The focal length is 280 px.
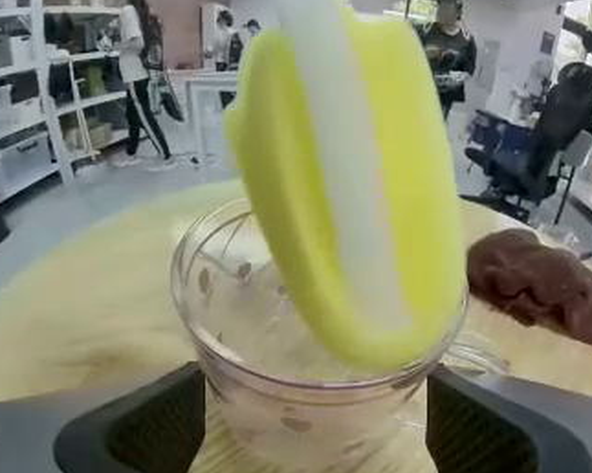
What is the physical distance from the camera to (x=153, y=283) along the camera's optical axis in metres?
0.187

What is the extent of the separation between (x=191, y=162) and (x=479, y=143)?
9.188 ft

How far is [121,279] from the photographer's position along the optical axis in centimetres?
18.8

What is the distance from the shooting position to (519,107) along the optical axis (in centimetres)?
181.9

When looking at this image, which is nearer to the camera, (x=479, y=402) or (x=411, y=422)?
(x=479, y=402)

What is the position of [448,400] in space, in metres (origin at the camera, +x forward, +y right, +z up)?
(0.082, 0.053, -0.059)

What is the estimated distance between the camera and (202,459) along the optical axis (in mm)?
102

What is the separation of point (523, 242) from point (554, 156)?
5.509 ft

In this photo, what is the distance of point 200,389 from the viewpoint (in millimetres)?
104

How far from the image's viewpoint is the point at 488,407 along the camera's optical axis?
0.063 metres

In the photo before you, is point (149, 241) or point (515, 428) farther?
point (149, 241)

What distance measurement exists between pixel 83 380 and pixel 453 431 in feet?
0.582

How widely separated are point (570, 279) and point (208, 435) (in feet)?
0.780

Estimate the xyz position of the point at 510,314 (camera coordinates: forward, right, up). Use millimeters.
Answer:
(166, 155, -58)

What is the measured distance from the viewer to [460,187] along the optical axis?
2.224m

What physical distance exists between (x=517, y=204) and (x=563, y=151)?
0.635 meters

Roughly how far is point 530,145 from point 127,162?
10.559 ft

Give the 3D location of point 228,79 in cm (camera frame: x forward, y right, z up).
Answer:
(118.2, -32.6, 72.8)

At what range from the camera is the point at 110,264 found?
199mm

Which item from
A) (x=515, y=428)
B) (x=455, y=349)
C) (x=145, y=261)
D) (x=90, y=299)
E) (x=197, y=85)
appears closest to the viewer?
(x=515, y=428)

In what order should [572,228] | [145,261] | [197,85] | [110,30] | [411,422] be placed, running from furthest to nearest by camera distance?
[110,30] → [572,228] → [197,85] → [145,261] → [411,422]

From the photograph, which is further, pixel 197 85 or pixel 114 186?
pixel 114 186

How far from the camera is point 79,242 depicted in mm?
218
